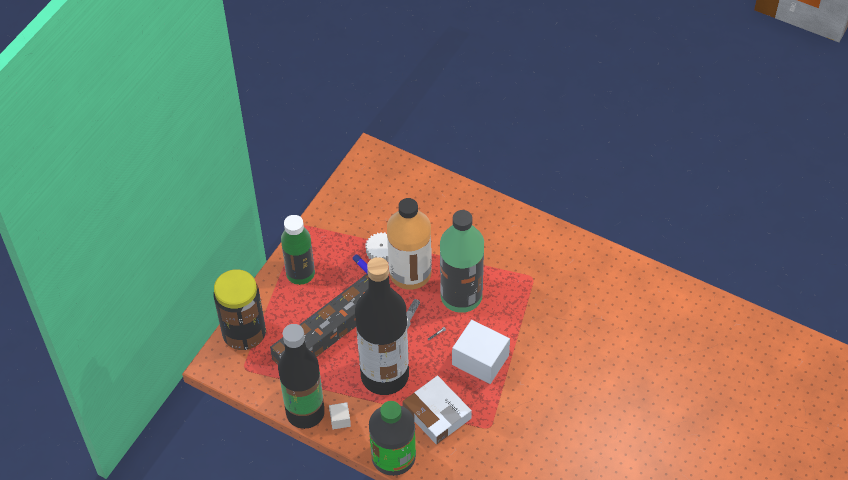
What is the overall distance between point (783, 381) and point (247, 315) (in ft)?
2.746

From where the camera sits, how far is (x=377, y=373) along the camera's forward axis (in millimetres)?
2374

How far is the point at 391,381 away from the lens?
239.6cm

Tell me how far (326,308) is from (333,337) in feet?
0.155

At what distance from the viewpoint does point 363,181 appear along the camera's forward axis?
2.668 metres

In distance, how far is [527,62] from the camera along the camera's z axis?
143.45 inches

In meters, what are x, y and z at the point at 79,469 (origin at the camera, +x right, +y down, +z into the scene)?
(-0.672, 0.448, 3.052)

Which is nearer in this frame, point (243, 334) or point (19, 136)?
point (19, 136)

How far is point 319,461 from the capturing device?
10.025ft

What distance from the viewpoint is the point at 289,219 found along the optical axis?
2.449 metres

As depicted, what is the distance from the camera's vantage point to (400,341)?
232.0cm

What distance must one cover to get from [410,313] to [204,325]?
790 millimetres

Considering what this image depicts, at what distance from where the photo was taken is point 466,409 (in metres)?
2.380

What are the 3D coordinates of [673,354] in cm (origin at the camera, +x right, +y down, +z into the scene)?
(39.3, 18.0, 246.4)

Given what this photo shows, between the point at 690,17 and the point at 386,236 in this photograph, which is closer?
the point at 386,236

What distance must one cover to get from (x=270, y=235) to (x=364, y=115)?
0.386 m

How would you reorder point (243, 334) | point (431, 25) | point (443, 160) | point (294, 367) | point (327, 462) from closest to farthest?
point (294, 367) < point (243, 334) < point (327, 462) < point (443, 160) < point (431, 25)

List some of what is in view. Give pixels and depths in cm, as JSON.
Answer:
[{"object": "bottle", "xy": [409, 246], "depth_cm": 243.9}]
